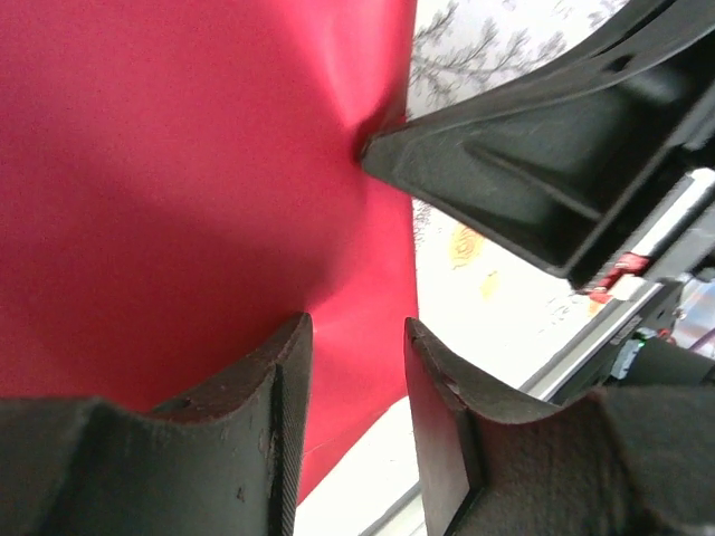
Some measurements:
depth reading for the spot at (68, 36): 9.4 centimeters.
closer to viewer the spot at (213, 27) vs the spot at (381, 79): The spot at (213, 27).
the spot at (134, 220) range from camera: 11.0 centimeters.
the spot at (218, 156) depth estimate: 11.7 centimeters.
true distance the spot at (68, 36) to the spot at (213, 27): 3.2 centimeters.
